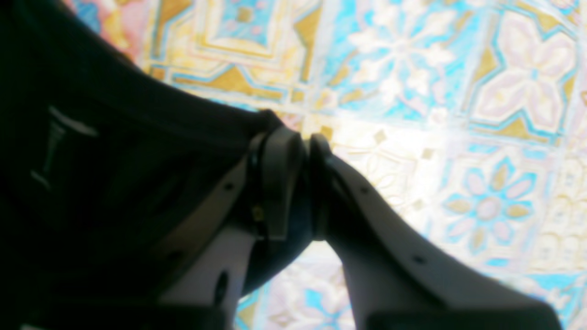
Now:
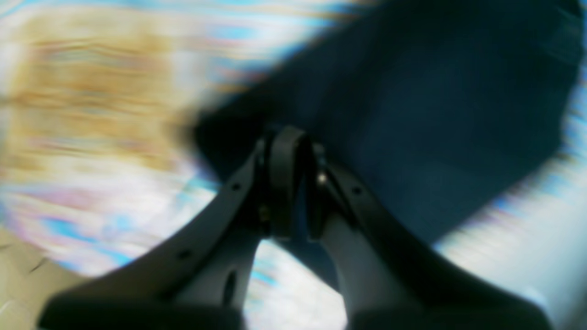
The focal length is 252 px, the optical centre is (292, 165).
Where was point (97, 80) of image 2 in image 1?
out of view
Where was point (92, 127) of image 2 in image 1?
out of view
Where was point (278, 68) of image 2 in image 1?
out of view
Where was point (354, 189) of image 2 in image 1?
on the gripper
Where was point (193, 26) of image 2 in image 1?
out of view
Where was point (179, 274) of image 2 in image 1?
on the gripper
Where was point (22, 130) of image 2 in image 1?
out of view
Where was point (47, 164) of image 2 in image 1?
out of view
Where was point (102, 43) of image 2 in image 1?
out of view
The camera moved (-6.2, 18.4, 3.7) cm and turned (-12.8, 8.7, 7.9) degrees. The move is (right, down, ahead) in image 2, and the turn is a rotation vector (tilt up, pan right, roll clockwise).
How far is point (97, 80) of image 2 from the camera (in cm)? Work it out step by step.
Same point in image 1: out of view, so can't triangulate
Estimated depth ≈ 12.9 cm
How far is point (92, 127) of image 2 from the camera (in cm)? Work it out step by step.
Same point in image 1: out of view, so can't triangulate
Estimated depth ≈ 13.6 cm
